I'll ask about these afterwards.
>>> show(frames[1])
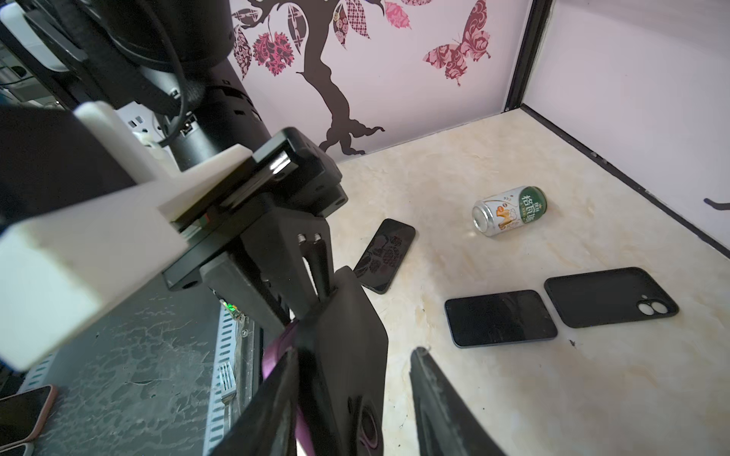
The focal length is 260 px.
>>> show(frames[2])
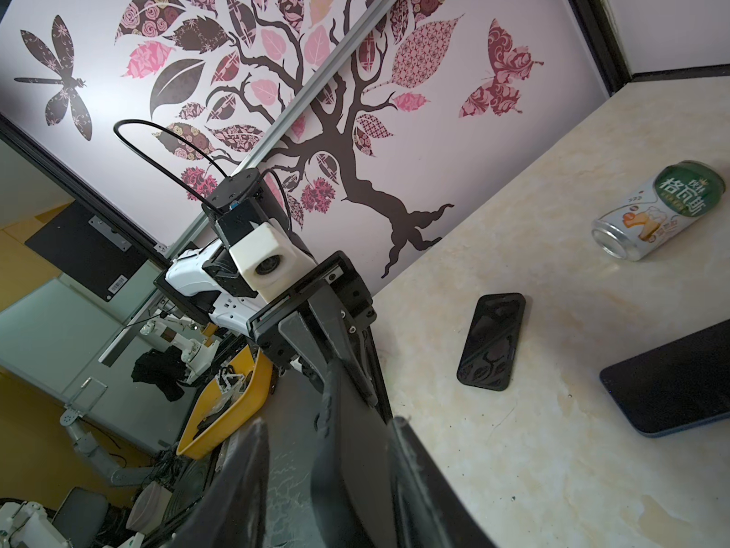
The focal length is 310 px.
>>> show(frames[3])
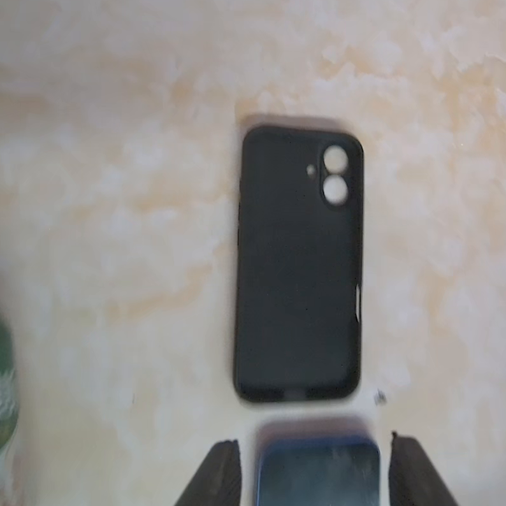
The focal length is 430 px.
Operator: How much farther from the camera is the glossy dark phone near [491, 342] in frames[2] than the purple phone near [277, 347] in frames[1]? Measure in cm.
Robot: 35.6
